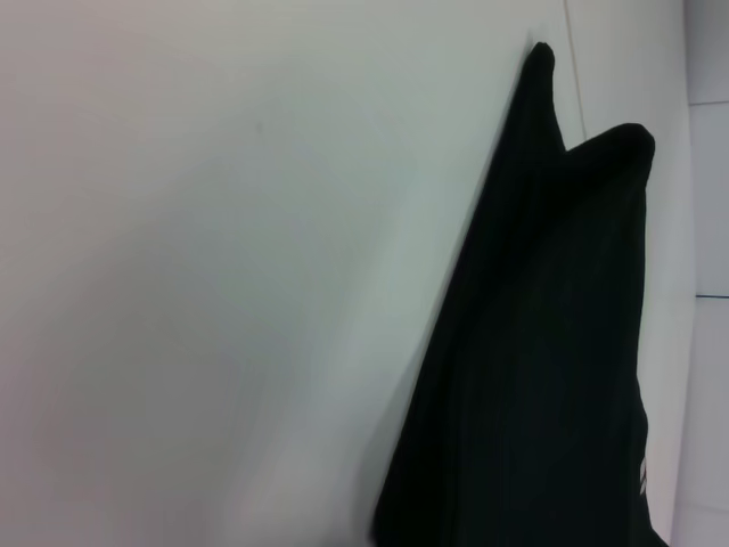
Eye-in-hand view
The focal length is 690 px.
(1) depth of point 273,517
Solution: 15 cm.
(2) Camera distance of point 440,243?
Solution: 23 cm.
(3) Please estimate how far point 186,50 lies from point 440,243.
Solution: 12 cm.
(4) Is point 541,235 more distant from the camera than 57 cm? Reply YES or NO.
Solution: NO.
